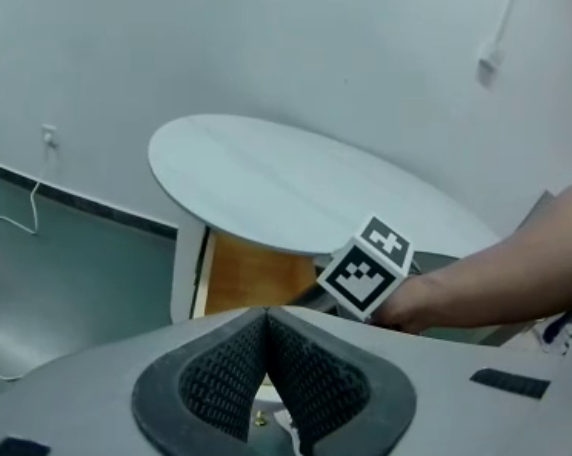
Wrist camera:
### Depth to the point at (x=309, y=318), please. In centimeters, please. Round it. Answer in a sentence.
The distance from the camera to the point at (x=309, y=318) is 10 centimeters.

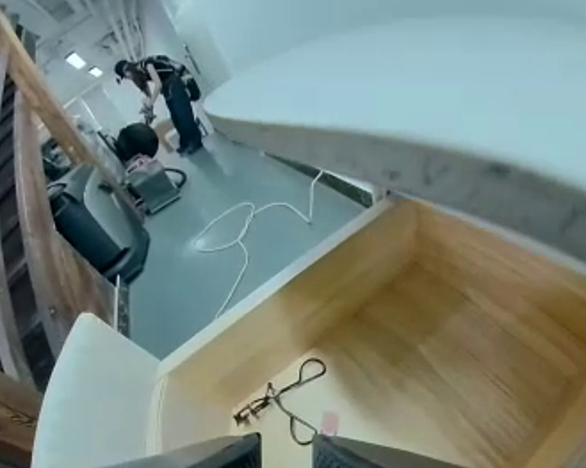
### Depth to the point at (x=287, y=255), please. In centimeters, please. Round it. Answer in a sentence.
The distance from the camera to the point at (x=287, y=255) is 127 centimeters.

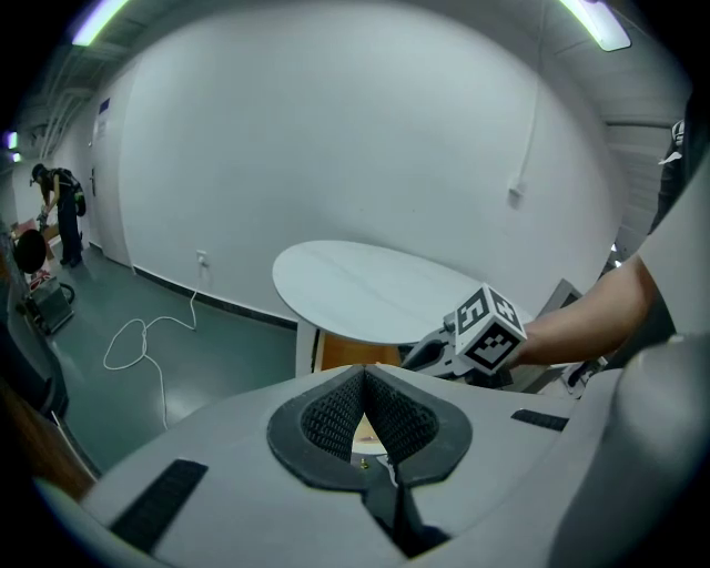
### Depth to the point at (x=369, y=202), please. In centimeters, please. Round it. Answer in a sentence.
The distance from the camera to the point at (x=369, y=202) is 76 centimeters.

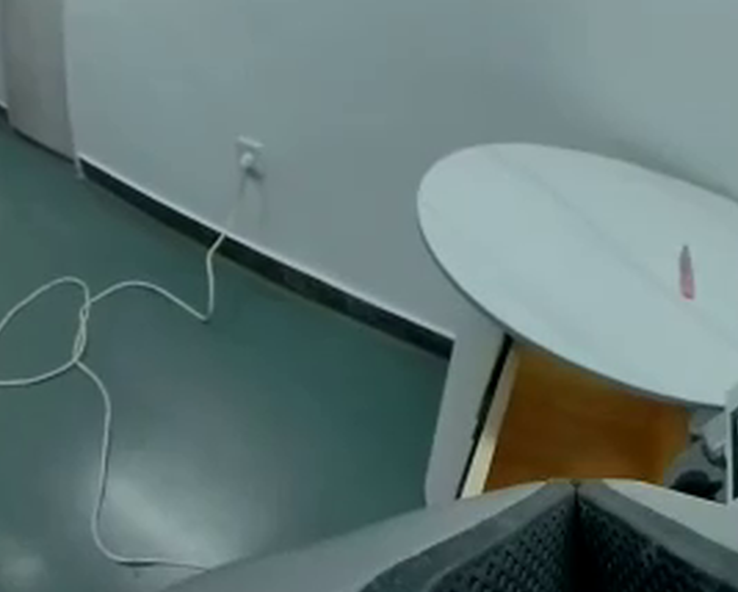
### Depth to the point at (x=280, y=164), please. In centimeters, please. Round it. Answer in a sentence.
The distance from the camera to the point at (x=280, y=164) is 126 centimeters.

